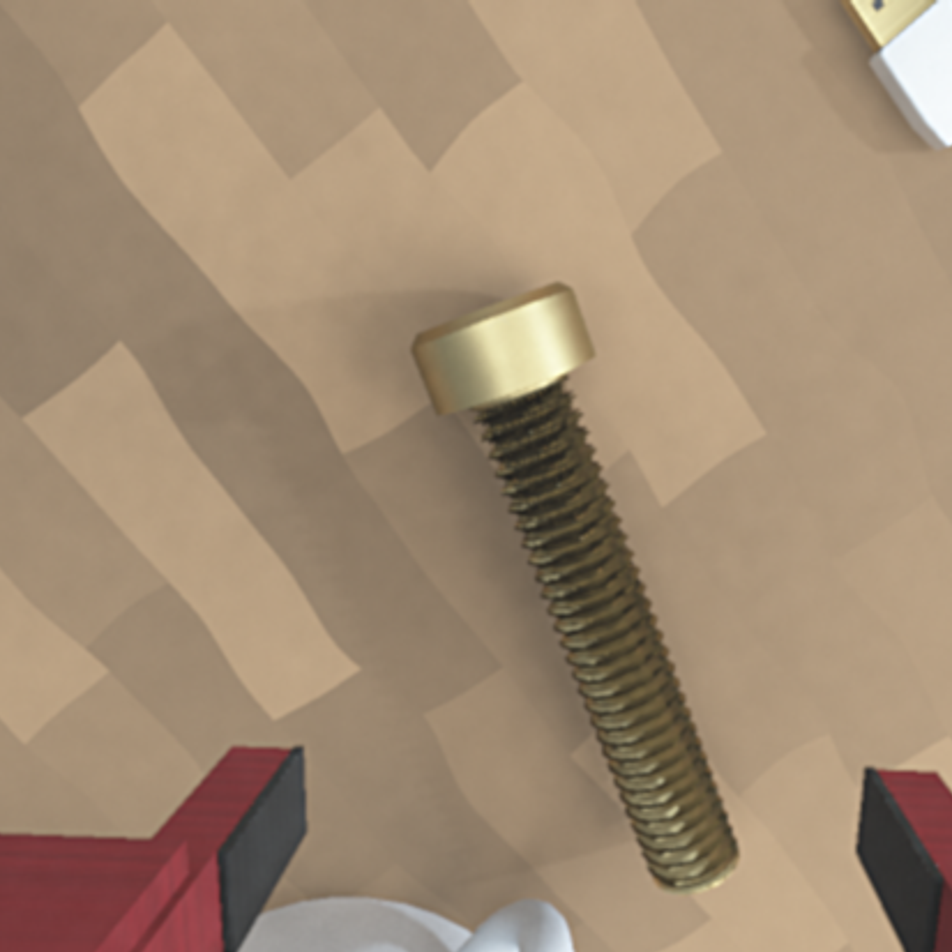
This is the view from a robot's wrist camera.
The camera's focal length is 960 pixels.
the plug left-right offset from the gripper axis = Right: 6.0 cm
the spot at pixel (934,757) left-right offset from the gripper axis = Right: 7.7 cm
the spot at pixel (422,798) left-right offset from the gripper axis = Left: 3.7 cm
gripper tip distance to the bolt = 6.6 cm
